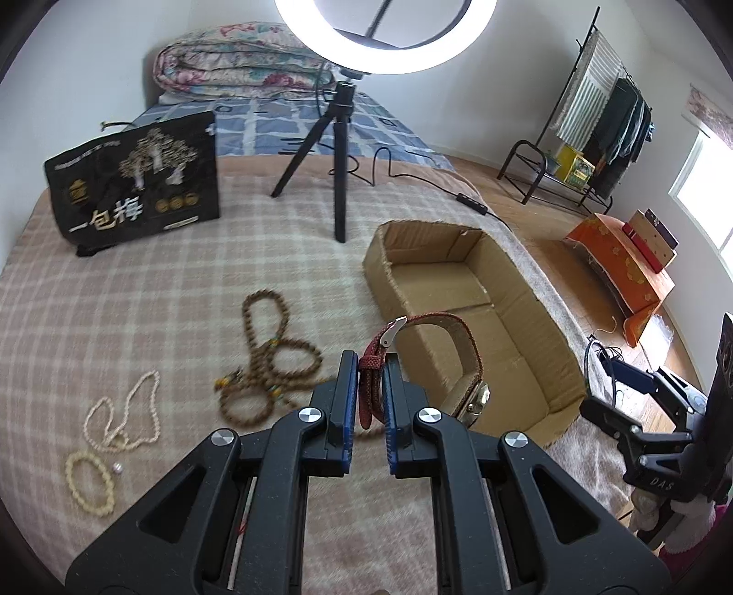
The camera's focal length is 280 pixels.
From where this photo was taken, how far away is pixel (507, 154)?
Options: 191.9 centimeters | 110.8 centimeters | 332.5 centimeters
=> 191.9 centimeters
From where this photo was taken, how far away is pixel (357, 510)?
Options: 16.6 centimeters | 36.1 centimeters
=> 16.6 centimeters
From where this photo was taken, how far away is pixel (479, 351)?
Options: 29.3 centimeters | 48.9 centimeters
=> 29.3 centimeters
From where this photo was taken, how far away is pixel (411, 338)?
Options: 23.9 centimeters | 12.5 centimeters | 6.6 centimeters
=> 23.9 centimeters
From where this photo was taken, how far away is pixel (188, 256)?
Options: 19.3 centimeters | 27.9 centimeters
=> 27.9 centimeters
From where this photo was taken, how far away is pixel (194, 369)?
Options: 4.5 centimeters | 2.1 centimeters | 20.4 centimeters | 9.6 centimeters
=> 20.4 centimeters
